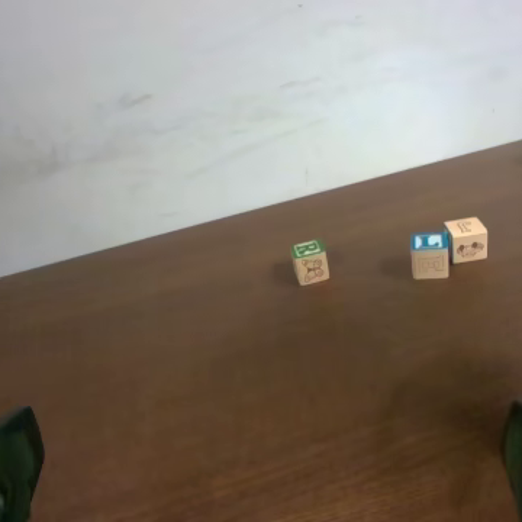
- So if the blue-faced cube near [427, 244] were to go to where the yellow-faced cube near [466, 229] is, what's that move in the camera's left/right, up/down and forward/back?
Options: right by 3.8 cm, up by 1.3 cm, forward by 0.8 cm | left by 3.8 cm, up by 1.3 cm, forward by 0.8 cm
- right by 3.8 cm, up by 1.3 cm, forward by 0.8 cm
- Quick check: is the yellow-faced cube near [466, 229] more than 7 cm wide?
Options: No | Yes
- No
- Do you think the blue-faced cube near [427, 244] is narrow enough for the gripper fingers if they open to 1 cm?
Options: No | Yes
- No
